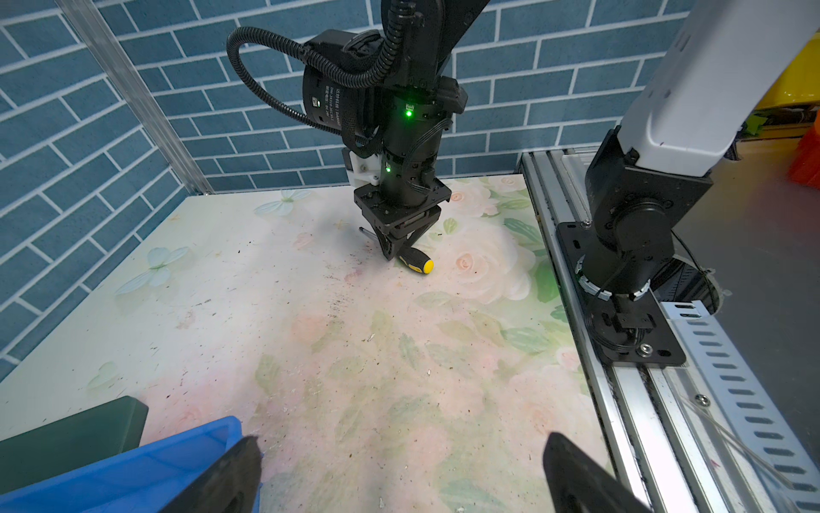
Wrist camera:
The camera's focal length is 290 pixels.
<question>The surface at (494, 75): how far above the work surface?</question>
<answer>134 mm</answer>
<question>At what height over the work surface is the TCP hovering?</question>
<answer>185 mm</answer>
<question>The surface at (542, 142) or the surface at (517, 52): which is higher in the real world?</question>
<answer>the surface at (517, 52)</answer>
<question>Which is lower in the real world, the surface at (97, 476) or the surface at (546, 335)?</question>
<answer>the surface at (546, 335)</answer>
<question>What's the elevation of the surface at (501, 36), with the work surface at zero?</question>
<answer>181 mm</answer>
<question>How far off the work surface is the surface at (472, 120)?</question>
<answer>71 mm</answer>
